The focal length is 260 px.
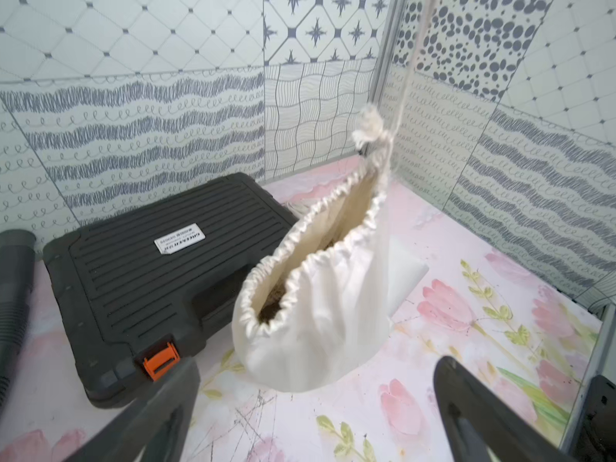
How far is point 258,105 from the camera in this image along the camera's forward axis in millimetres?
596

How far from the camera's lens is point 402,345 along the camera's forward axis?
437 mm

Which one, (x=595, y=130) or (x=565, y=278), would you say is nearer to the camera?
(x=595, y=130)

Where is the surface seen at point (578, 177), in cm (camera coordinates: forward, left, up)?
(50.9, -55.2, 10.2)

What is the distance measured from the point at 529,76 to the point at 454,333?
512 mm

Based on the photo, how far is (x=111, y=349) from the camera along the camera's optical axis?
0.316 metres

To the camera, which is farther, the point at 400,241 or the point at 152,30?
the point at 400,241

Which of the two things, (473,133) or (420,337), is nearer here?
(420,337)

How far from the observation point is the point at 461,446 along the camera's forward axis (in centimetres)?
8.0

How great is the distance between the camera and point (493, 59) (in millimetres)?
552

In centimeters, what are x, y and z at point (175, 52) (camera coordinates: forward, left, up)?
(44.9, 22.8, 28.9)

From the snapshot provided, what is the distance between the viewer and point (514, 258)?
2.183 feet

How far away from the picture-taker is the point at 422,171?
0.789m

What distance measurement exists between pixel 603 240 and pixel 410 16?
25.86 inches

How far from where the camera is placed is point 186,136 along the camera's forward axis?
54.2 centimetres

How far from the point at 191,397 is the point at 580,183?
743 millimetres

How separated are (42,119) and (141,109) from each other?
13.4cm
